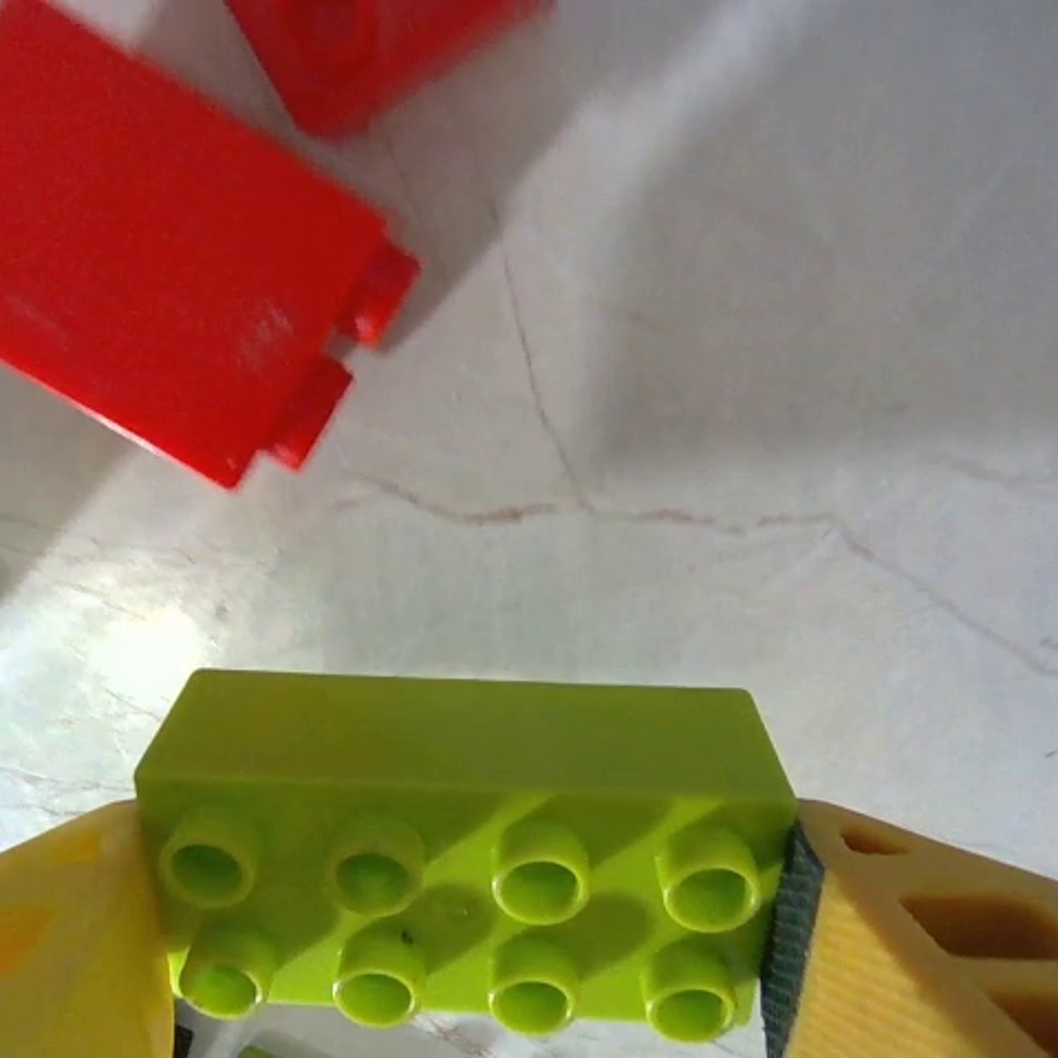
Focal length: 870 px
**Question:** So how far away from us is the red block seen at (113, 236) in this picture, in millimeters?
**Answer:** About 80 mm.

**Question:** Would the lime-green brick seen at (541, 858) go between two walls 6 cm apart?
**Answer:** Yes.

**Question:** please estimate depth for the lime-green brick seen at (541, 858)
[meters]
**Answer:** Depth: 0.080 m.

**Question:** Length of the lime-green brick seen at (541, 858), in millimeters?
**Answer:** It comes to about 58 mm.

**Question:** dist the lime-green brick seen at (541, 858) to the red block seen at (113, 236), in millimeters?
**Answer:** Looks like 70 mm.

